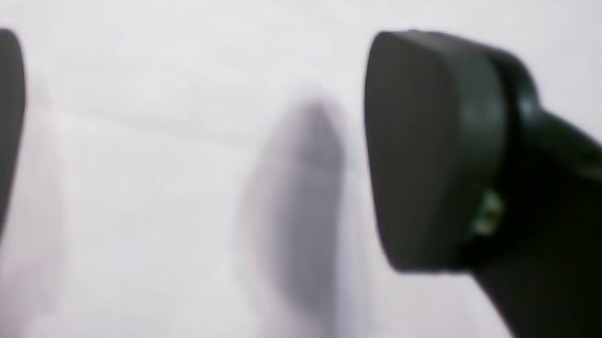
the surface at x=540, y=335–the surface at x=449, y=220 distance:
17 mm.
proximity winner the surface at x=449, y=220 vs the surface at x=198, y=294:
The surface at x=449, y=220.
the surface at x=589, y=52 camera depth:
179 mm.
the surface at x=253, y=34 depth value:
140 mm.
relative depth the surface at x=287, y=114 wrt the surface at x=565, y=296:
70 mm.
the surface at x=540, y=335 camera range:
80 mm.
